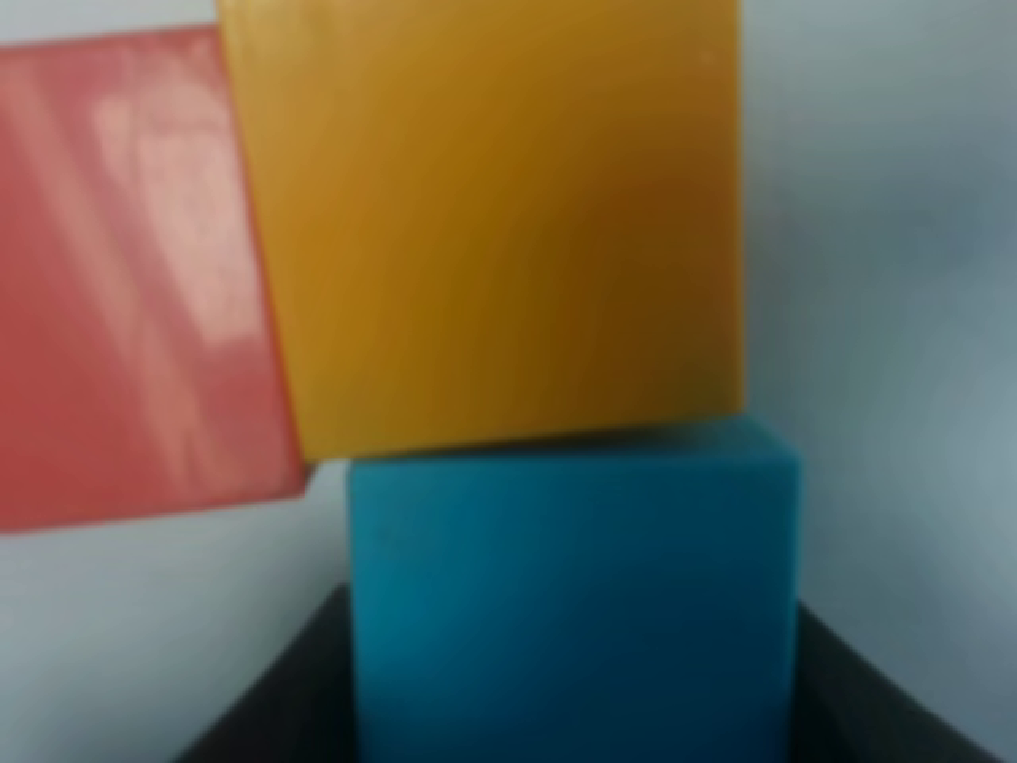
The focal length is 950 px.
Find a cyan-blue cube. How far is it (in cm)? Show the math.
Pixel: (574, 606)
Endpoints: (351, 590), (793, 590)
Span in pixels = 793 − 351 = 442 px
Actual span ≈ 4.2 cm
Distance = focal length × actual span ÷ span in pixels = 950 × 4.2 ÷ 442 = 9.0 cm
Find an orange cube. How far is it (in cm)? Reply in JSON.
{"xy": [491, 223], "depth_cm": 8.3}
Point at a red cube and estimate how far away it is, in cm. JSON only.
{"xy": [129, 272], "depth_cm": 8.4}
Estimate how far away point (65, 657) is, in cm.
12.0
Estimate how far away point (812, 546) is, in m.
0.12
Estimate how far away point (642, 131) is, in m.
0.08
